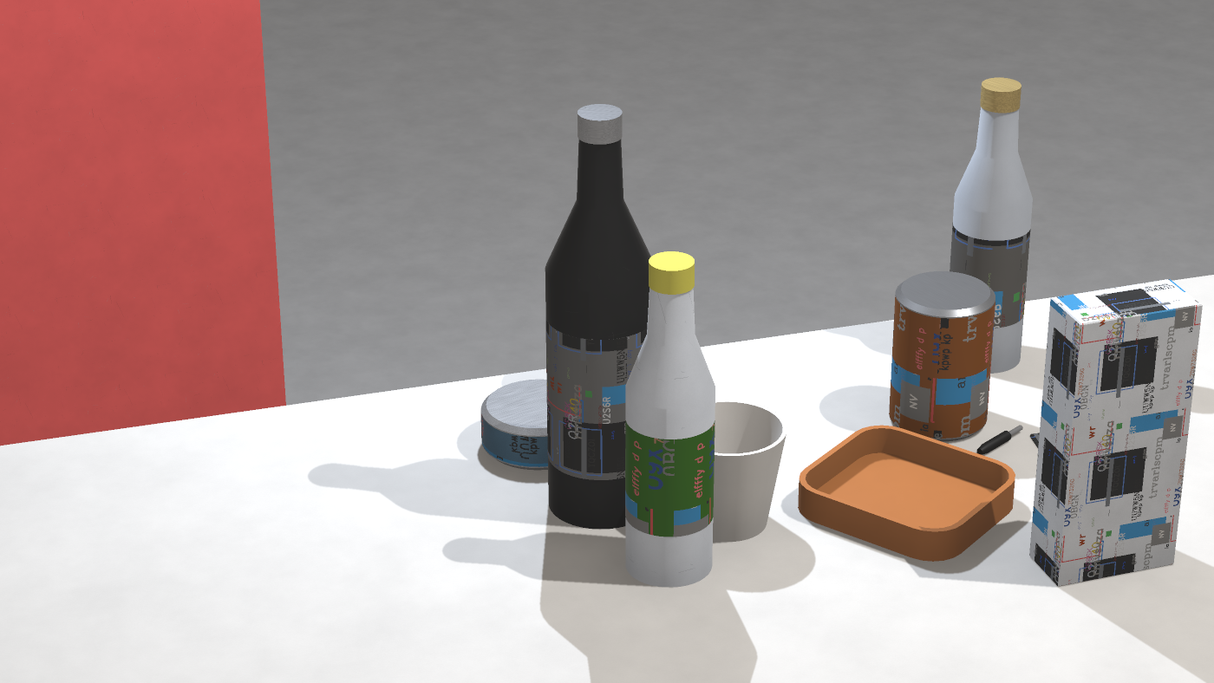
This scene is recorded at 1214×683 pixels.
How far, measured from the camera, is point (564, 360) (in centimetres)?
180.4

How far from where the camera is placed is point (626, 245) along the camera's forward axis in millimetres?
1775

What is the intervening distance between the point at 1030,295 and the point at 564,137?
3.062 feet

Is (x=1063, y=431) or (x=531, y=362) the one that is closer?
(x=1063, y=431)

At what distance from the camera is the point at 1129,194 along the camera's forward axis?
4.23m

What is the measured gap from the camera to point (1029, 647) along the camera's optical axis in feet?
5.64

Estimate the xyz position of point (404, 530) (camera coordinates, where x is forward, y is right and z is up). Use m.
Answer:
(1.854, -0.143, -0.134)

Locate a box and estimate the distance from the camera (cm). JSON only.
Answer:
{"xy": [1113, 430], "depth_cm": 174.2}

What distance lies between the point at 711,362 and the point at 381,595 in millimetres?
415

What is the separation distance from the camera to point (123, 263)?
10.551 ft

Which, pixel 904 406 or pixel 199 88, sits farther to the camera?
pixel 199 88

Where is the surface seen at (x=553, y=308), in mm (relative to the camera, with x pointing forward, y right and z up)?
(1796, -36, 23)

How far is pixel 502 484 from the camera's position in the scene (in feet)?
6.27

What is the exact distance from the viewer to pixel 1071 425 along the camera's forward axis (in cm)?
173.0

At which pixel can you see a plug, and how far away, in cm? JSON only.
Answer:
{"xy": [997, 440], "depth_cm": 195.4}

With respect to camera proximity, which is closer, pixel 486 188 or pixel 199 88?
pixel 199 88

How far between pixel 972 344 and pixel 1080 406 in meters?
0.21

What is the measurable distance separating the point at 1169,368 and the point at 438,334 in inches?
84.28

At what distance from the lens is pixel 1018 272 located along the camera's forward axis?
2.03m
